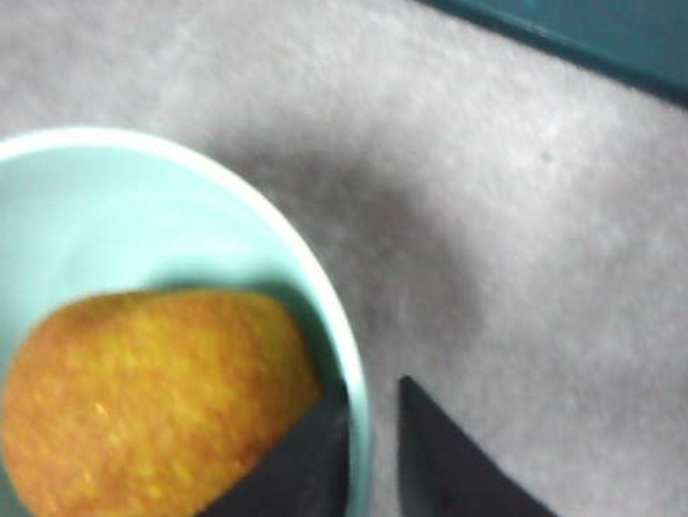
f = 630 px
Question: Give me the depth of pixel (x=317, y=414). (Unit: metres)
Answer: Depth: 0.106 metres.

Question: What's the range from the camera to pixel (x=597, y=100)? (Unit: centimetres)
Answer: It's about 15.7 centimetres away.

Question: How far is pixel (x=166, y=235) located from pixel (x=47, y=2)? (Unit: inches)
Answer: The distance is about 3.8 inches.

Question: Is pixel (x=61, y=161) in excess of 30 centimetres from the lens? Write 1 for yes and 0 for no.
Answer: 0

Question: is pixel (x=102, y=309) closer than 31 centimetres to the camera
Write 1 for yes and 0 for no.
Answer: 1

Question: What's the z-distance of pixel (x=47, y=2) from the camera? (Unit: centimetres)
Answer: Approximately 20.0 centimetres.

